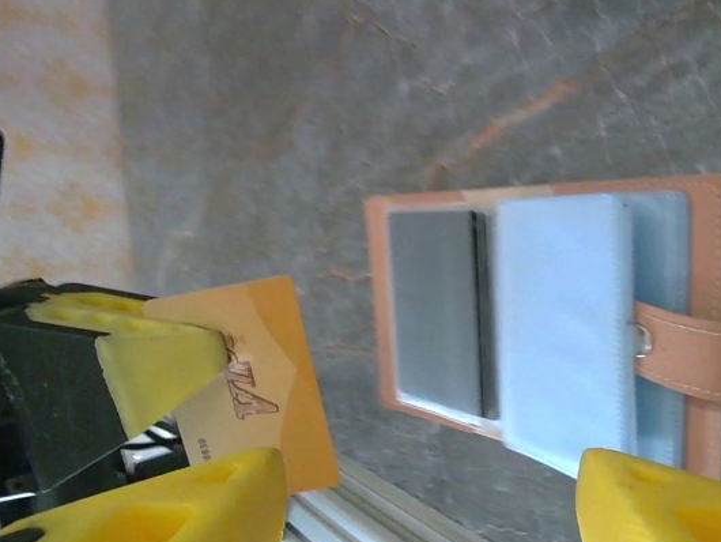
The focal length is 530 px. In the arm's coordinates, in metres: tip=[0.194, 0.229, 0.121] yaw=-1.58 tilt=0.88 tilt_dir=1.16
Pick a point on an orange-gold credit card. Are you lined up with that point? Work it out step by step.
Orange-gold credit card: pixel (249, 368)
Where the gripper would land, going straight down: (659, 369)
Error right in the picture ≈ -0.117 m
Error up in the picture ≈ -0.013 m
Picture right, in the arm's axes = (cos(yaw), sin(yaw)) = (cos(-1.58), sin(-1.58)) = (-0.009, -1.000)
Picture up, in the arm's axes = (-sin(yaw), cos(yaw)) = (1.000, -0.009)
Move = error right * picture right + error up * picture up = -0.117 * (-0.009, -1.000) + (-0.013) * (1.000, -0.009) = (-0.012, 0.117) m
Goal = tip + move = (0.194, 0.229) + (-0.012, 0.117) = (0.182, 0.346) m
Distance to move = sqrt((-0.012)^2 + 0.117^2) = 0.118 m
Lined up (within 0.02 m)? 0.118 >= 0.02, so no
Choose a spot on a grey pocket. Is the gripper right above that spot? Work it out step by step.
Grey pocket: pixel (437, 311)
Where the gripper would land, going straight down: (659, 369)
Error right in the picture ≈ -0.101 m
Error up in the picture ≈ -0.001 m
Picture right, in the arm's axes = (cos(yaw), sin(yaw)) = (cos(-1.58), sin(-1.58)) = (-0.009, -1.000)
Picture up, in the arm's axes = (-sin(yaw), cos(yaw)) = (1.000, -0.009)
Move = error right * picture right + error up * picture up = -0.101 * (-0.009, -1.000) + (-0.001) * (1.000, -0.009) = (0.000, 0.101) m
Goal = tip + move = (0.194, 0.229) + (0.000, 0.101) = (0.194, 0.330) m
Distance to move = sqrt(0.000^2 + 0.101^2) = 0.101 m
Lined up (within 0.02 m)? 0.101 >= 0.02, so no
